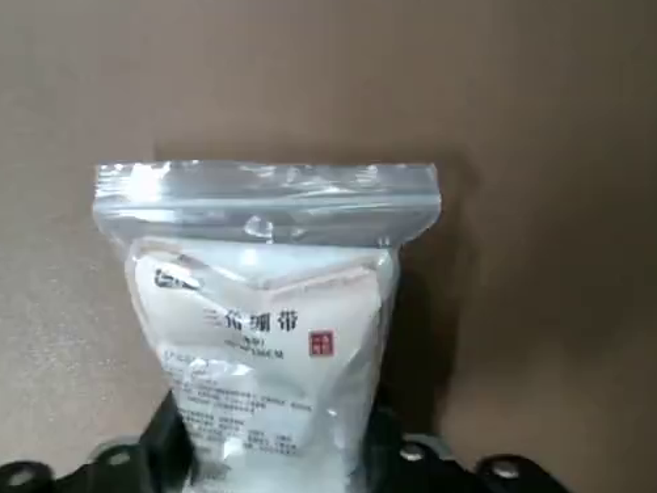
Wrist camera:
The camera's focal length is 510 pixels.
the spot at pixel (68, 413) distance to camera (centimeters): 16.4
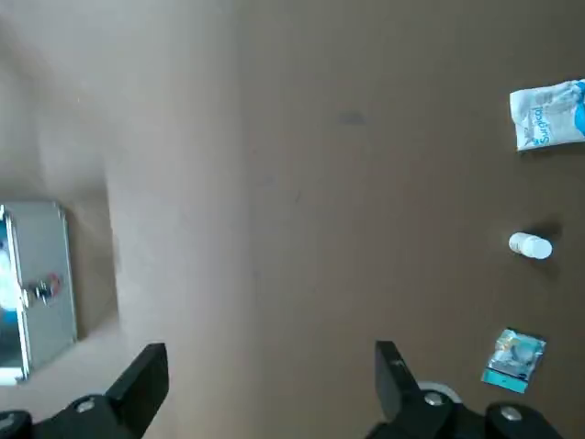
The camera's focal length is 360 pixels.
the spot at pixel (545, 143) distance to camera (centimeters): 53.5
